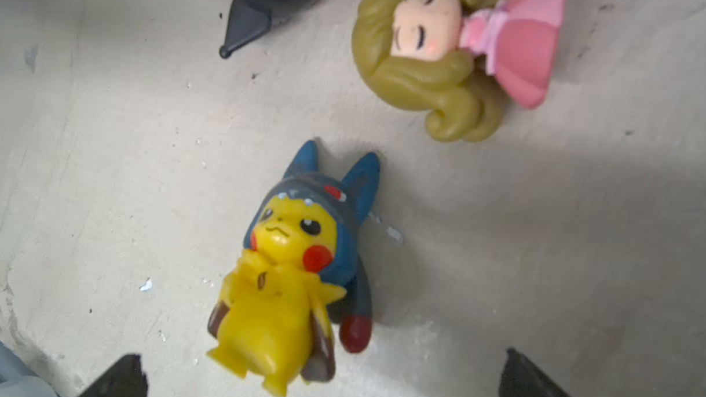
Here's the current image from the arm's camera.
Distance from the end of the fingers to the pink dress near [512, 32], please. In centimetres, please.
8.9 centimeters.
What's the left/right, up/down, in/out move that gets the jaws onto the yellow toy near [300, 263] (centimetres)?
Go 0.5 centimeters left, 1.3 centimeters up and 2.5 centimeters forward.
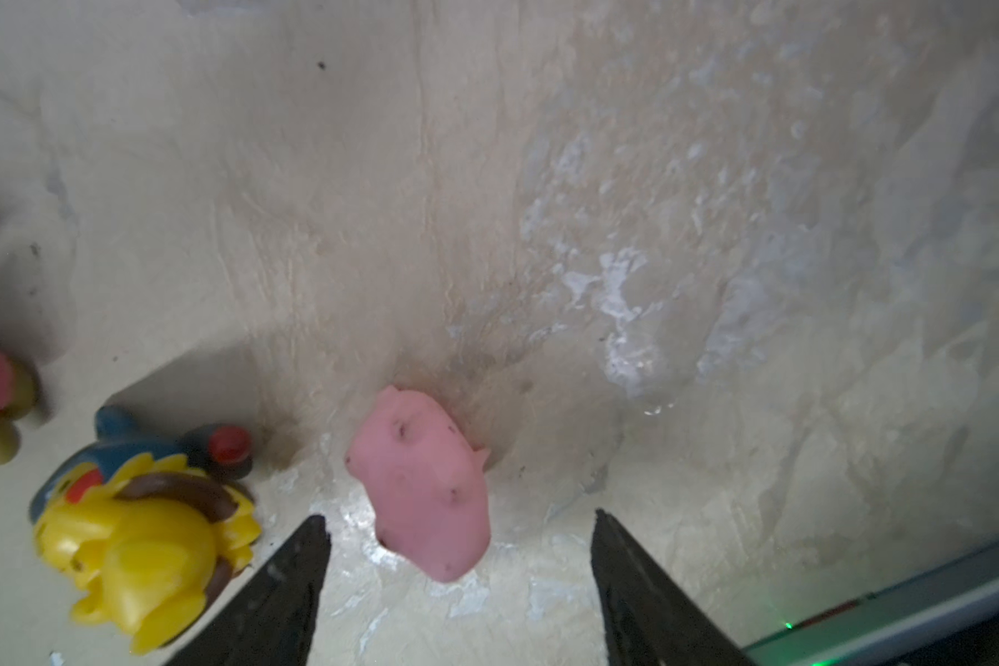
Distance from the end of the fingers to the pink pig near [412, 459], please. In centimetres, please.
2.2 centimeters.
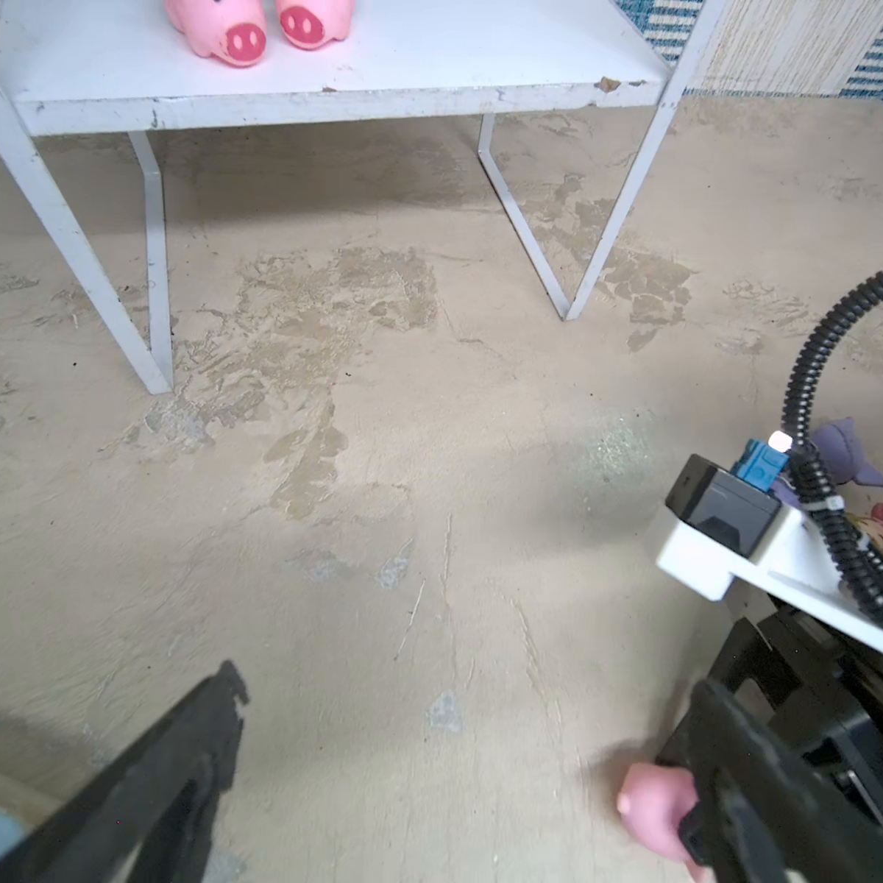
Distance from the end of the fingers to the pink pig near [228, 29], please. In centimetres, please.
22.5 centimeters.
